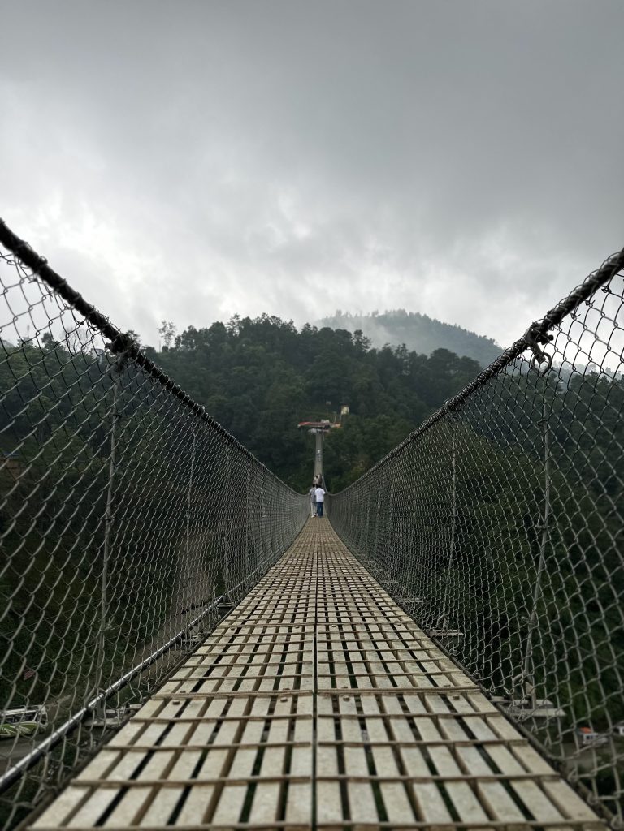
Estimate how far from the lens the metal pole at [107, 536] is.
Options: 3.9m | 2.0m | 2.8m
2.0m
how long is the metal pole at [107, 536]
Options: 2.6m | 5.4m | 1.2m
1.2m
